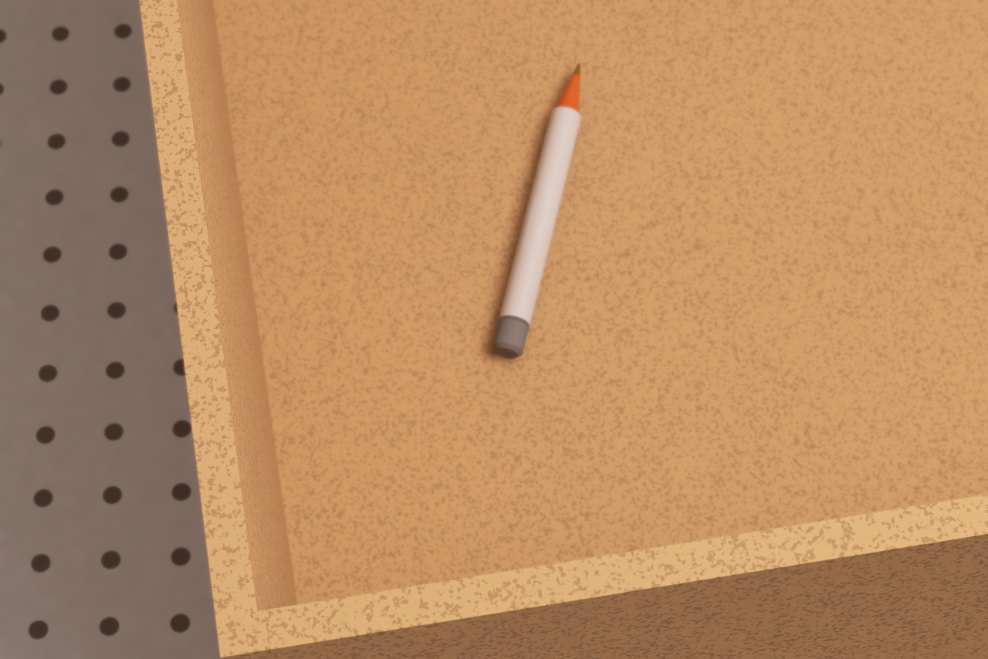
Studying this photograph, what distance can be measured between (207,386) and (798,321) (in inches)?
10.87

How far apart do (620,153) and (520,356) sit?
6.6 cm

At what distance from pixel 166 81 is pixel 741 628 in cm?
12.8

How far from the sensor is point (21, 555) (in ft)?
1.89

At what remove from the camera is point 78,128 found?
631mm

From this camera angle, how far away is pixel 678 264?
61.0 centimetres

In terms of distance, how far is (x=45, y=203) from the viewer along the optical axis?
62.1 centimetres

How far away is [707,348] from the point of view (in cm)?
59.9

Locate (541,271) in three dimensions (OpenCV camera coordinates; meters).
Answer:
(0.012, -0.015, 0.603)

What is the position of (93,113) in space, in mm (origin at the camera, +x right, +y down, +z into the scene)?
(-109, -59, 633)

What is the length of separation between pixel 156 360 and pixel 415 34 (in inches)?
4.65

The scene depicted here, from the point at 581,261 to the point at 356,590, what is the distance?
0.11 m

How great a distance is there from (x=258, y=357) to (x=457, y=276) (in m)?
0.07

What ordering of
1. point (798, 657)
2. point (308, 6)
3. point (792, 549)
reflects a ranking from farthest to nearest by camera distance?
point (308, 6), point (798, 657), point (792, 549)

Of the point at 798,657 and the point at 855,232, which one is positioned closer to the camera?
the point at 798,657

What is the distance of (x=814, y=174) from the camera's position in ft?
2.04

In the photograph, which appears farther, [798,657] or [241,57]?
[241,57]

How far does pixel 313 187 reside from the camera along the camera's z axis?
2.034ft

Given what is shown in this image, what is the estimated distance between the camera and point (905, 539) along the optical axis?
1.133 feet

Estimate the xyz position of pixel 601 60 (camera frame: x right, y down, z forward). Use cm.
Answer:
(3.0, -7.4, 63.8)

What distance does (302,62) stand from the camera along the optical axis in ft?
2.09

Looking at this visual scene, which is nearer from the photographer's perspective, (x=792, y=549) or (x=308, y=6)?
(x=792, y=549)

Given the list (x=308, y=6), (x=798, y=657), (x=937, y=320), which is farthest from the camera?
(x=308, y=6)
